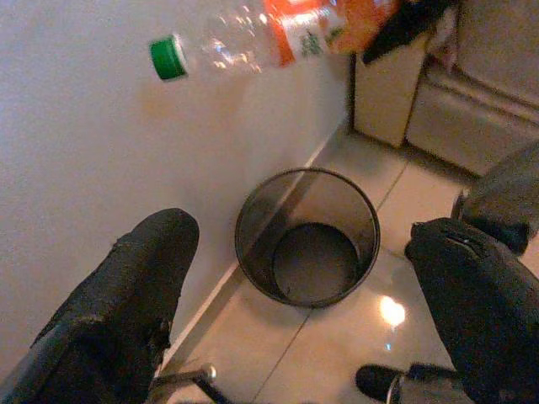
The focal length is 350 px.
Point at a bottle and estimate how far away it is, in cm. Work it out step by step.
Location: (253, 35)
Endpoints: (150, 45), (380, 22)
Apparent size = sqrt((380 - 150)^2 + (45 - 22)^2) = 231 px
Real size: about 17.0 cm
Distance = focal length * real size / apparent size = 350 * 17.0 / 231 = 25.8 cm
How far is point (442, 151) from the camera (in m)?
0.887
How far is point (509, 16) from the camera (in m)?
0.526
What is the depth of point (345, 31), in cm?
24.8
